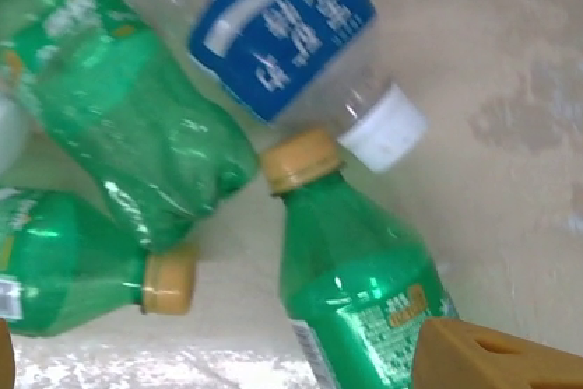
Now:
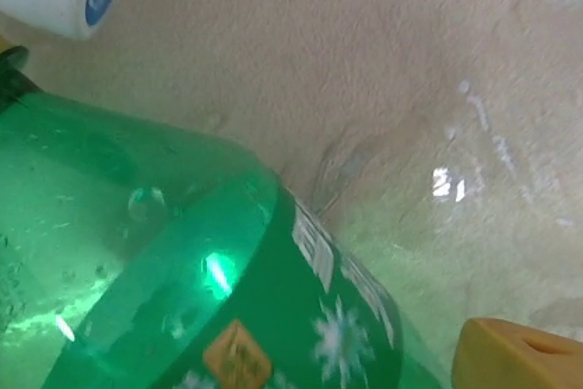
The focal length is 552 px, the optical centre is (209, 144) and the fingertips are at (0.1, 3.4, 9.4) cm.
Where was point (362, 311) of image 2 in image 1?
[453, 310]
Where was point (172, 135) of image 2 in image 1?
[397, 217]
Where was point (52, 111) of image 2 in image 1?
[350, 192]
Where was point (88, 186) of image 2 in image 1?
[363, 224]
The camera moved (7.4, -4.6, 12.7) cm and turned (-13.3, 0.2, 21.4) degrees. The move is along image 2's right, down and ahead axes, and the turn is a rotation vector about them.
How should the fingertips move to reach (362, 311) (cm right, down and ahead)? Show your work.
Same point in image 1: (453, 310)
Lens distortion: small
Corrected for the turn = (453, 310) rotated by (13.3, -0.2, -21.4) degrees = (465, 84)
Parallax in y = 84 - 311 = -227 px
Pixels from centre = 84 - 144 = -60 px
Depth = (focal length × move down - pixels from centre × move ahead) / parallax = (552 × (-4.6) - (-60) × 12.7) / (-227) = (-2539.2 - (-762)) / (-227) = -1777.2 / (-227) = 7.8 cm
Right of the camera = (x - centre x) × depth / focal length = (362 - 209) × 7.8 / 552 = 2.2 cm
Down from the camera = (y - centre y) × depth / focal length = (311 - 144) × 7.8 / 552 = 2.4 cm
From the fingertips = (right, down, depth) - fingertips = (2.2, 2.4, 7.8) - (0.1, 3.4, 9.4) = (2.1, -1.0, -1.6) cm
Is that point where the fingertips would close? maybe
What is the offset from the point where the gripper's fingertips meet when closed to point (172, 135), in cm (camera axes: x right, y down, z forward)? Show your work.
Same point in image 1: (397, 217)
Lens distortion: small
Corrected for the turn = (397, 217) rotated by (13.3, -0.2, -21.4) degrees = (387, 17)
Parallax in x = 387 - 172 = 215 px
Pixels from centre = 387 - 209 = 178 px
Depth = (focal length × move right - pixels from centre × move ahead) / parallax = (552 × 7.4 - 178 × 12.7) / 215 = (4084.8 - 2260.6) / 215 = 1824.2 / 215 = 8.5 cm
Right of the camera = (x - centre x) × depth / focal length = (172 - 209) × 8.5 / 552 = -0.6 cm
Down from the camera = (y - centre y) × depth / focal length = (135 - 144) × 8.5 / 552 = -0.1 cm
From the fingertips = (right, down, depth) - fingertips = (-0.6, -0.1, 8.5) - (0.1, 3.4, 9.4) = (-0.7, -3.5, -0.9) cm
Is that point where the fingertips would close? no
